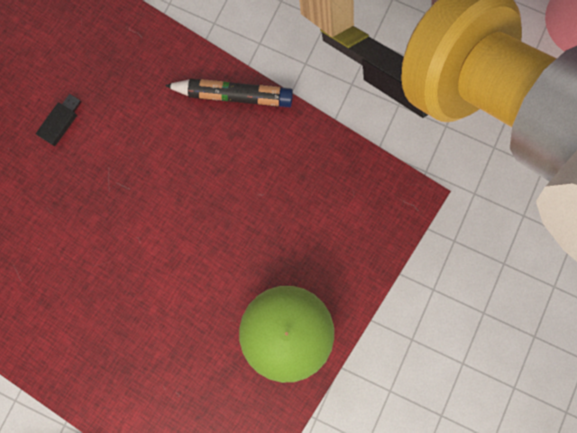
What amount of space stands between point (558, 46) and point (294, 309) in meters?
0.35

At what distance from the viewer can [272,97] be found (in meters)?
0.56

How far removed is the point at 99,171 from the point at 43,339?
0.15 m

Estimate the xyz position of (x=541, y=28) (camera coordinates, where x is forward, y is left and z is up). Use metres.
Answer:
(0.586, -0.235, 0.175)

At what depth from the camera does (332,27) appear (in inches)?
17.35

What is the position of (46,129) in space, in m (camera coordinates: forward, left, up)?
(0.558, 0.214, 0.077)

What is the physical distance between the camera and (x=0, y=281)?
0.54 m

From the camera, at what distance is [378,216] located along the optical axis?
0.55 m

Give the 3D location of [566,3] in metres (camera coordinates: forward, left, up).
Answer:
(0.543, -0.240, 0.184)

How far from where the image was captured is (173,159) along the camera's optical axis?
0.56m

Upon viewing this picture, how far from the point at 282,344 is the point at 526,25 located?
37.3cm

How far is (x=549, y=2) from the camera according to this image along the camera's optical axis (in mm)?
587

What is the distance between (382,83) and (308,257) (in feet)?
0.60

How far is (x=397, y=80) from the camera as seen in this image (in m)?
0.41

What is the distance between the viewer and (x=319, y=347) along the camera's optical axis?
475 millimetres

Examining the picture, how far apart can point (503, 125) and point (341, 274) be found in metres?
0.20

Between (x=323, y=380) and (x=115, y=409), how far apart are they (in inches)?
6.86

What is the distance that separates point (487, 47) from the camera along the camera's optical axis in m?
0.33
